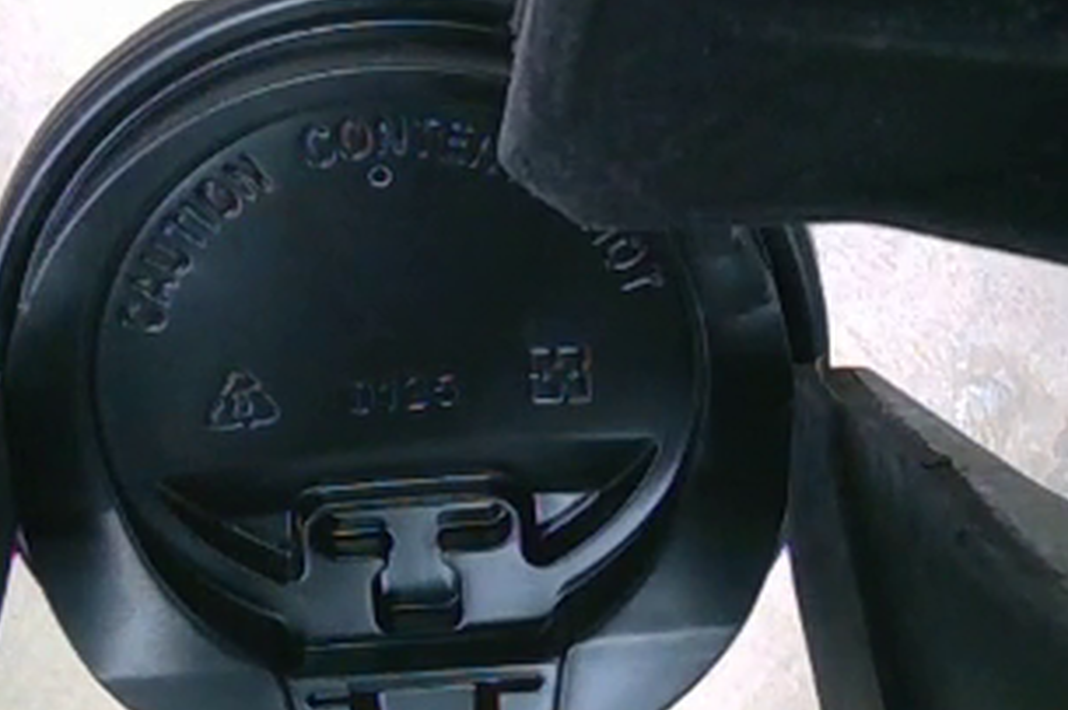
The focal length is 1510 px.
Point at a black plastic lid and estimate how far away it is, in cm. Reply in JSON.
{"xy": [397, 403], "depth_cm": 14.7}
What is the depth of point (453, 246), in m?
0.142
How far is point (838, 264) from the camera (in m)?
0.270
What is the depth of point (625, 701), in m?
0.153
